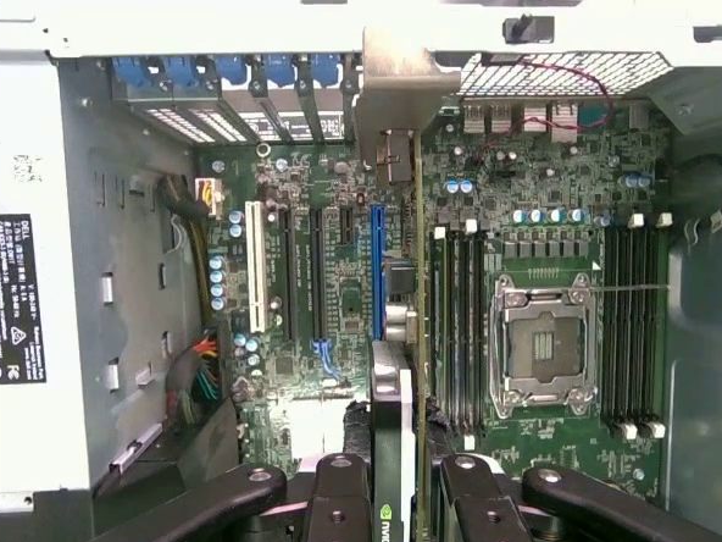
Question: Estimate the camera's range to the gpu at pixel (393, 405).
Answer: 13.2 cm

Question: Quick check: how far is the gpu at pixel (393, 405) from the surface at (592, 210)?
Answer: 26.4 cm

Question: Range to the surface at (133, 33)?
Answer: 17.2 cm

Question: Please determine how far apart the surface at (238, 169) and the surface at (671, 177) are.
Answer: 29.8 cm

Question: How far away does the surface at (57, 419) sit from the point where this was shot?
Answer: 18.6 cm

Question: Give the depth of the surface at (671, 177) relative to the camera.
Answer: 32.8 cm

